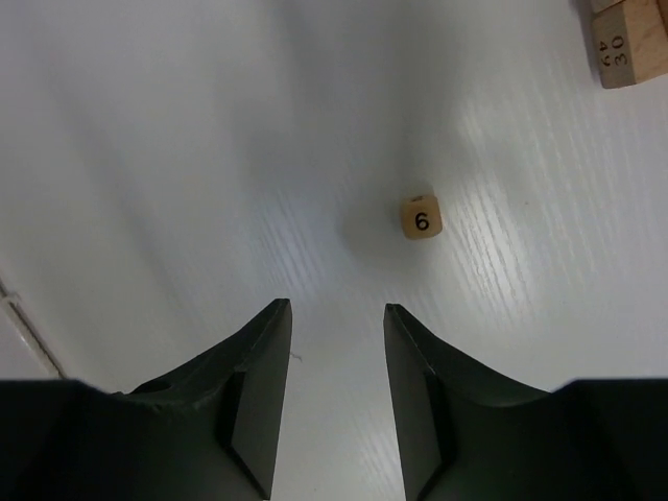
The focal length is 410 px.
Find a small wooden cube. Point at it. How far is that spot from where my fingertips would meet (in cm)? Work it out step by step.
Where the fingertips would meet: pixel (333, 315), depth: about 14.9 cm
Small wooden cube: pixel (421, 213), depth: about 16.4 cm
Ahead = object depth - fingertip depth = 16.4 - 14.9 = 1.5 cm
Right of the fingertips: about 3.4 cm
Down from the fingertips: about -3.8 cm
Total distance = sqrt(ahead^2 + right^2 + down^2) = sqrt(1.5^2 + 3.4^2 + (-3.8)^2) = 5.3 cm
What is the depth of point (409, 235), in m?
0.17
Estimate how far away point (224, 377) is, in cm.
8.0
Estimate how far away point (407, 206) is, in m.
0.17
